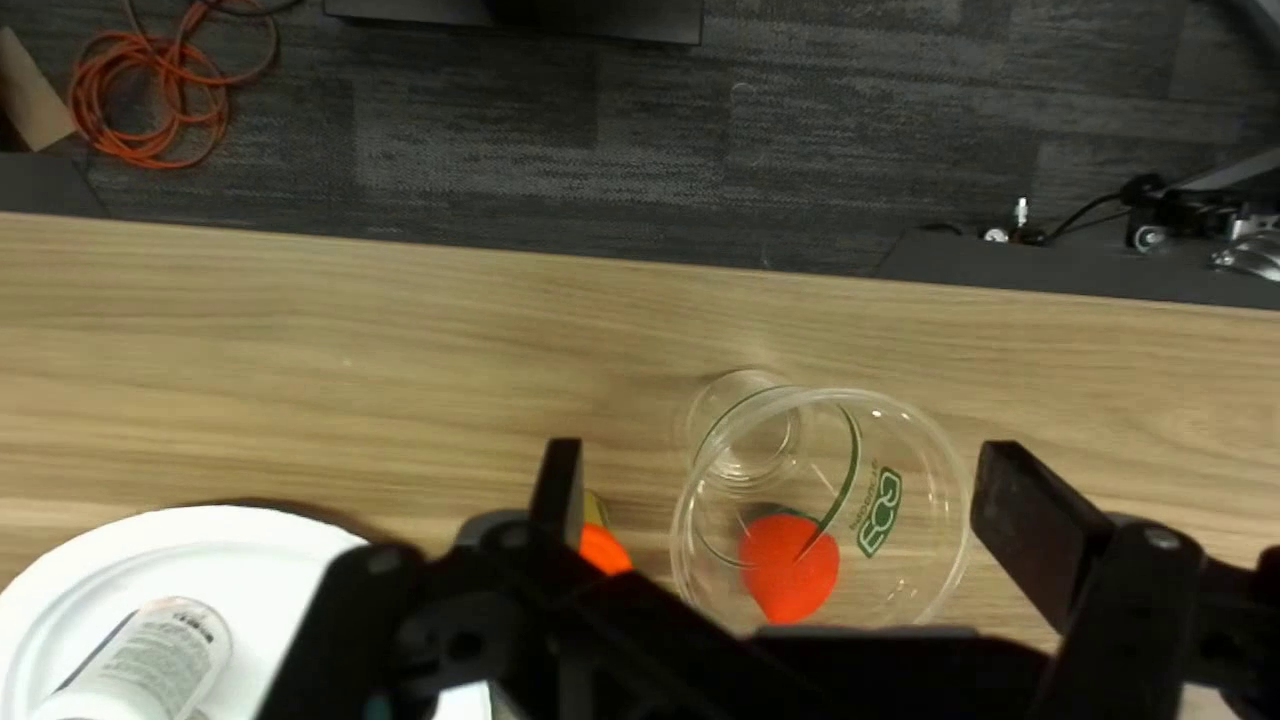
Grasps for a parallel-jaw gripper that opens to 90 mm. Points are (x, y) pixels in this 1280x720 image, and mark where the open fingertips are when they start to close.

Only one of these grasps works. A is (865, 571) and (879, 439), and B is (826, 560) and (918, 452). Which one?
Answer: A

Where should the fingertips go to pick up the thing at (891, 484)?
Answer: [[843, 493], [904, 520]]

